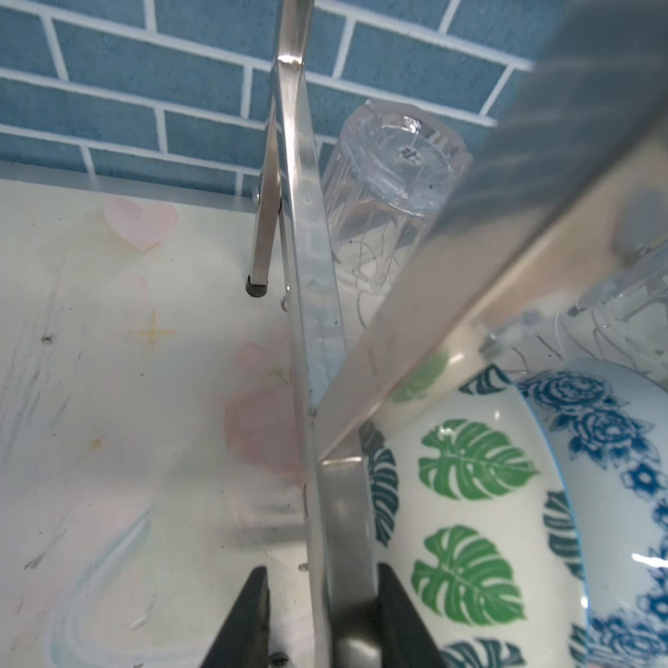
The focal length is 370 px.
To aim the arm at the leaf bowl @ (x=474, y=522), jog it 4 cm to the right and 1 cm up.
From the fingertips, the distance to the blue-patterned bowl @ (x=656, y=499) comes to 11 cm.
